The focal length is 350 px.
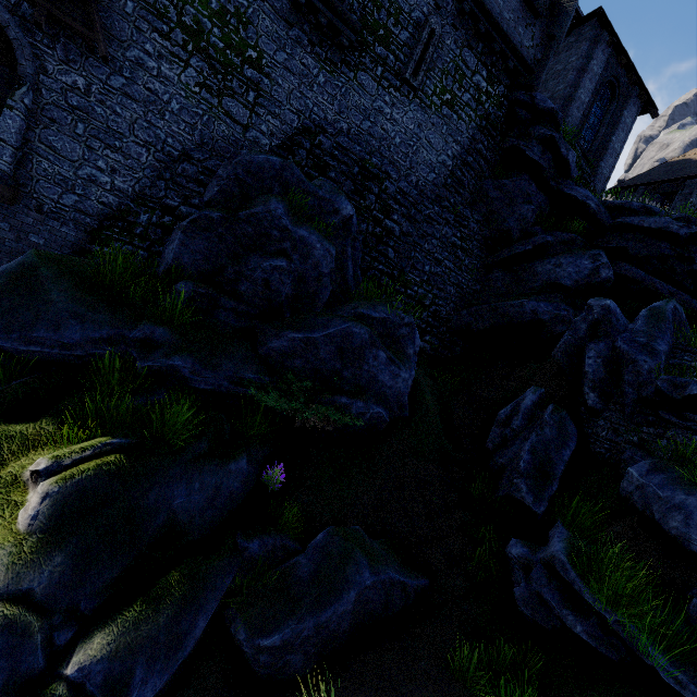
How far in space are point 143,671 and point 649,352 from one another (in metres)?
12.8

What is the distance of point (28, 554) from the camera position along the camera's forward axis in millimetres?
4008

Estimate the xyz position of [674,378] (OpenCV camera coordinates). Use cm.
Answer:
(750, 69, 802)

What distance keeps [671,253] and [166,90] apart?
66.2 feet

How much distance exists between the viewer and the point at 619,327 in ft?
36.8

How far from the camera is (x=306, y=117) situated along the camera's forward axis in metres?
12.1

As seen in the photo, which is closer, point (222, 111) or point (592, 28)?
point (222, 111)

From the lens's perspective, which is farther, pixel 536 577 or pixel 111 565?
pixel 536 577

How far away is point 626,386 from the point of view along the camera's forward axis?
952cm

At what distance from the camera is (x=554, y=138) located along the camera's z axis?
593 inches

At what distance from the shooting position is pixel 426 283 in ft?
49.1

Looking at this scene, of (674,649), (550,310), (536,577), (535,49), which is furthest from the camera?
(535,49)

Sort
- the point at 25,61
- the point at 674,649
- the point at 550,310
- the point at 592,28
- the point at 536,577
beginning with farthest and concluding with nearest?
the point at 592,28, the point at 550,310, the point at 25,61, the point at 536,577, the point at 674,649

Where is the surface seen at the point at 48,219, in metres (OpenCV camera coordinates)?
(-8.26, -3.55, 9.59)

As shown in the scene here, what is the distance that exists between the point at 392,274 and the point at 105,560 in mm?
12241

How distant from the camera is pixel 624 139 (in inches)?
773

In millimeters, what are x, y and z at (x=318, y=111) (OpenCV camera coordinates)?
(-1049, -8294, 12203)

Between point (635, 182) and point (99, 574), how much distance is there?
33.9 metres

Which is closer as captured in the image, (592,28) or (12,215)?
(12,215)

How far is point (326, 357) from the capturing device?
848cm

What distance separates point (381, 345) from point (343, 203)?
15.4 ft

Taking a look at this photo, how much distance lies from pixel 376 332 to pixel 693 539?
270 inches

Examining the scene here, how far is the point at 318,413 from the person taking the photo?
738cm
